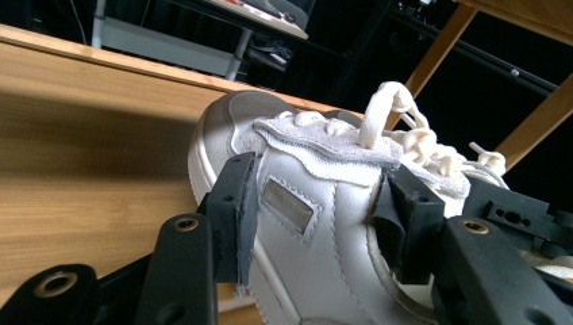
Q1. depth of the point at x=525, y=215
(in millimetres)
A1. The point at x=525, y=215 lies at roughly 133 millimetres from the camera.

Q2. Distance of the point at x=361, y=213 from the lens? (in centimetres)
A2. The point at x=361, y=213 appears at a camera distance of 8.2 centimetres.

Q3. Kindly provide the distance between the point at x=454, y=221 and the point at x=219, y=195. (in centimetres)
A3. Going straight from the point at x=454, y=221 to the point at x=219, y=195 covers 5.7 centimetres.

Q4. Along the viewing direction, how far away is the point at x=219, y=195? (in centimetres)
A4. The point at x=219, y=195 lies at roughly 7.5 centimetres from the camera.

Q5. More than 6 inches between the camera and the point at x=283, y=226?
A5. No

